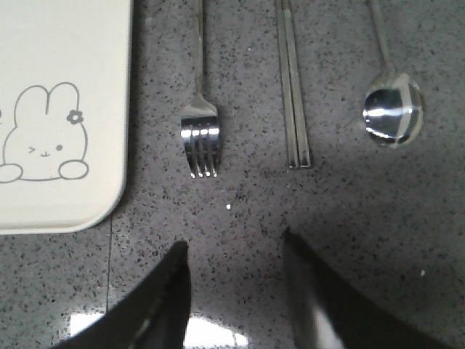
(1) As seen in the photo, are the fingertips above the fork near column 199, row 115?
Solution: no
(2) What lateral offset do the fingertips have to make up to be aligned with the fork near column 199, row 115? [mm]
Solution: 24 mm to the left
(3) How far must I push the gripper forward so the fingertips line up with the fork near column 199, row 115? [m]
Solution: 0.131 m
